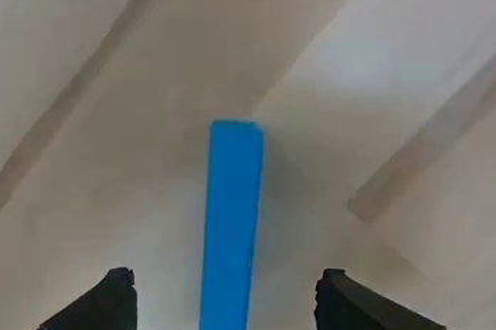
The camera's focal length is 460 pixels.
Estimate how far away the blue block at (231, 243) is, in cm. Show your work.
Real span ~ 1.4 cm
Endpoints: (205, 242), (253, 245)
Span in pixels = sqrt((253 - 205)**2 + (245 - 242)**2) = 48 px
Distance = focal length * real span / span in pixels = 460 * 1.4 / 48 = 13.4 cm
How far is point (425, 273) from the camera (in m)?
0.162
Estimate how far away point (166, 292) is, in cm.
17.0
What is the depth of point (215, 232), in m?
0.135
